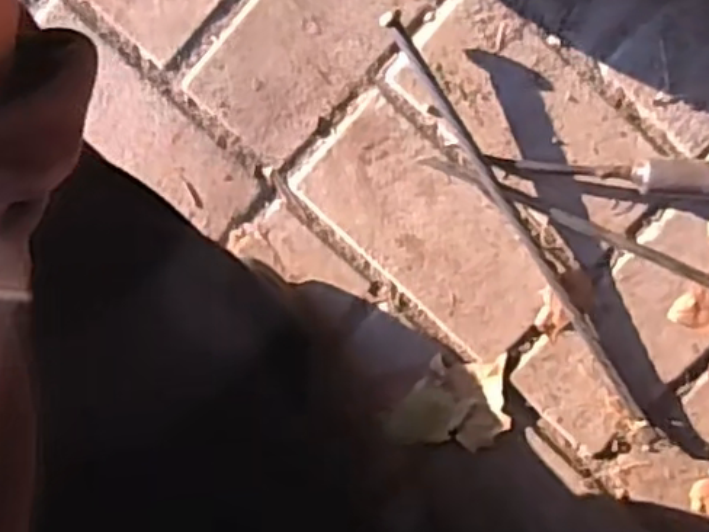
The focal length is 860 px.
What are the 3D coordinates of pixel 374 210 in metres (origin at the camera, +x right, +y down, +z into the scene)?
(0.014, -0.038, 0.592)

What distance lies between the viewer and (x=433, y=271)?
0.593m

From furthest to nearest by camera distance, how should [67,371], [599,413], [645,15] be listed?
[599,413], [645,15], [67,371]

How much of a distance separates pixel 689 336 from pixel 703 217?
84mm

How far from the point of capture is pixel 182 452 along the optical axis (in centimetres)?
31.0

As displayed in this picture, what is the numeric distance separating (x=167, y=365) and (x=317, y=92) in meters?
0.312

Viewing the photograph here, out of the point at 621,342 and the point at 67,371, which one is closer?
the point at 67,371

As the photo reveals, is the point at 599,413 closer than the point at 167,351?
No

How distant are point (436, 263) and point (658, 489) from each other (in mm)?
230

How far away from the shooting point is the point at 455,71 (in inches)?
22.23

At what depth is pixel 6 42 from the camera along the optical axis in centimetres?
17.8

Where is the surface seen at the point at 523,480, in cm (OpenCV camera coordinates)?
(12.1, 15.4, 61.2)

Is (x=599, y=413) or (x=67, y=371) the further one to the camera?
(x=599, y=413)

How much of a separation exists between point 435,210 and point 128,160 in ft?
0.695

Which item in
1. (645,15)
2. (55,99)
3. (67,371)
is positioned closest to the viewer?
(55,99)

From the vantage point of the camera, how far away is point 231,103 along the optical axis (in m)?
0.592

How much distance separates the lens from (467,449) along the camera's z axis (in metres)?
0.606

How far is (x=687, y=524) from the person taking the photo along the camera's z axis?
0.606m

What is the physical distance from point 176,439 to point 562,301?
33.6cm

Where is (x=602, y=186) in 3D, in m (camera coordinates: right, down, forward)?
(0.165, -0.053, 0.563)

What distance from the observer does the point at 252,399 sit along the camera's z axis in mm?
320

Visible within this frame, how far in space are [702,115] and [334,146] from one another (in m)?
0.246

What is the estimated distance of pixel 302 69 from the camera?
0.581 meters
